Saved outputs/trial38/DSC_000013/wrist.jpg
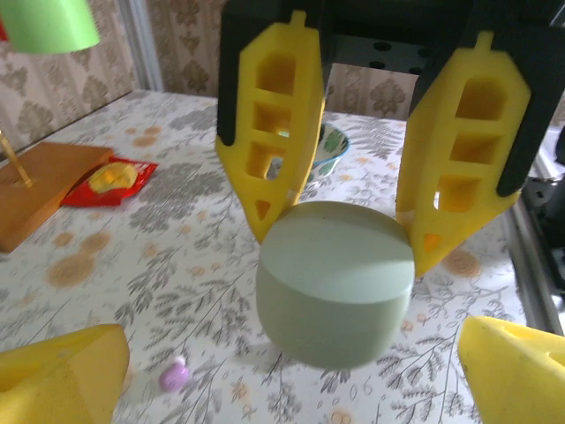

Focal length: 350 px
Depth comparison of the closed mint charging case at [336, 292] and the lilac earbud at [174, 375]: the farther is the lilac earbud.
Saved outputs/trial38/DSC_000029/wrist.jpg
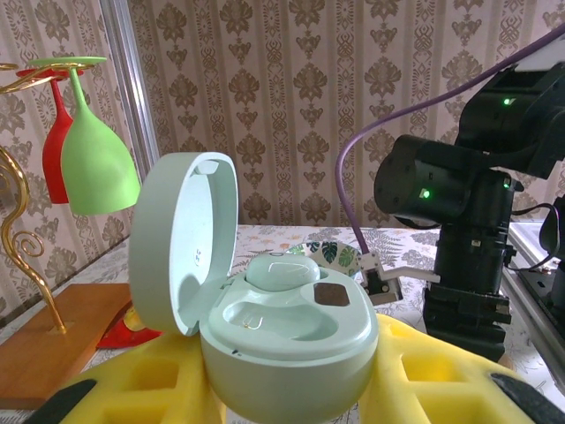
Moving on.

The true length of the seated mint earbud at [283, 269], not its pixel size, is 2.1cm.
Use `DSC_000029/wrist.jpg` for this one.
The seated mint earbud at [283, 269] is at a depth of 9.9cm.
